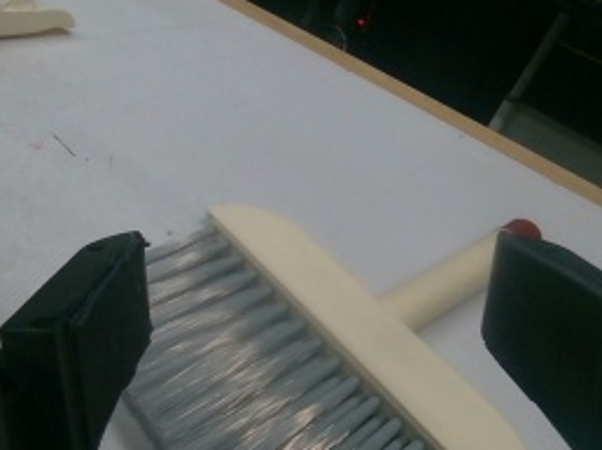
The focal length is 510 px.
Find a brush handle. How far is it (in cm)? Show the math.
Location: (453, 278)
Edge pixels: (453, 256), (475, 292)
Span in pixels = sqrt((475 - 453)^2 + (292 - 256)^2) = 42 px
Physical span ≈ 2.2 cm
Distance = focal length * physical span / span in pixels = 510 * 2.2 / 42 = 26.7 cm
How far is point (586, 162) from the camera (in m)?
1.507
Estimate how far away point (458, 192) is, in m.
0.342
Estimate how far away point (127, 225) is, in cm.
22.8
